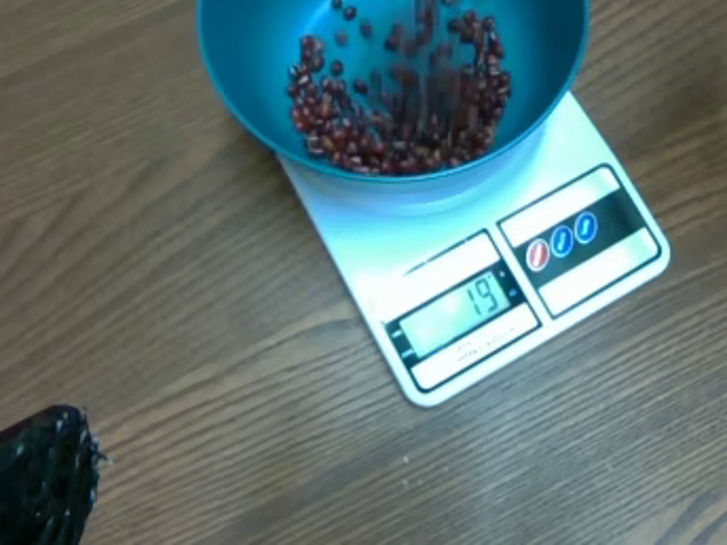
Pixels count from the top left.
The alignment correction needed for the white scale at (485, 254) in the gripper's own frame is 28 millimetres right and 100 millimetres down.
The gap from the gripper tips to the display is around 242 millimetres.
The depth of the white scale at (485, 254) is 341 millimetres.
